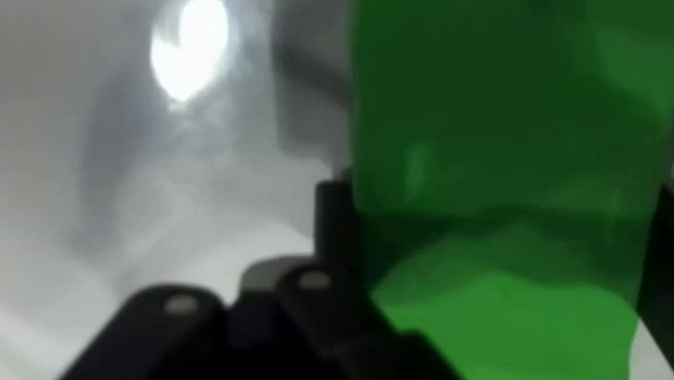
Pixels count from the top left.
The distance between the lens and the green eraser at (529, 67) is 13.6 centimetres.
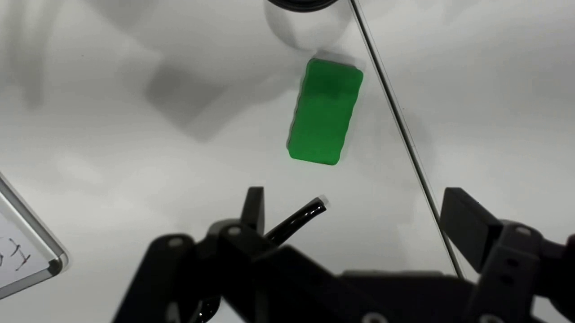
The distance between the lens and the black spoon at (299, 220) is 39.2 centimetres.
